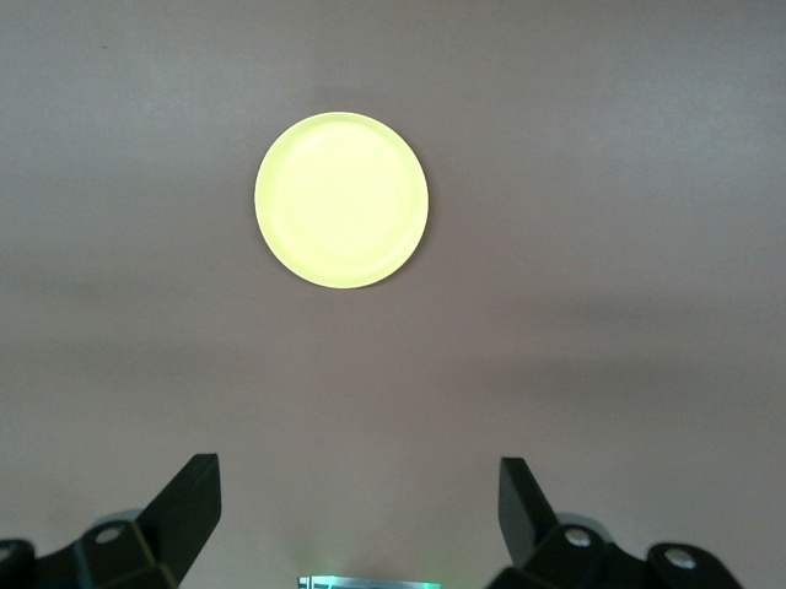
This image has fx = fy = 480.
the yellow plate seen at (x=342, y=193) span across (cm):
18
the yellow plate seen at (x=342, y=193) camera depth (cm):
51
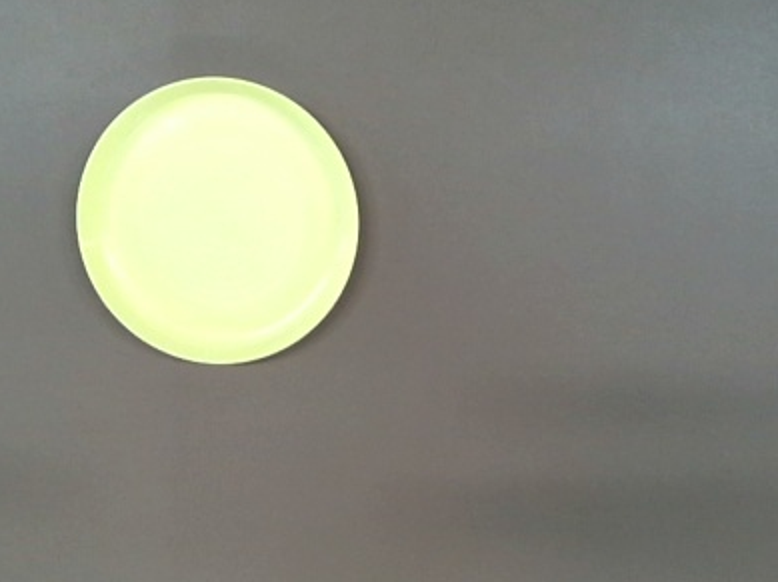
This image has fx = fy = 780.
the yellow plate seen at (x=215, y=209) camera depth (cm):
51
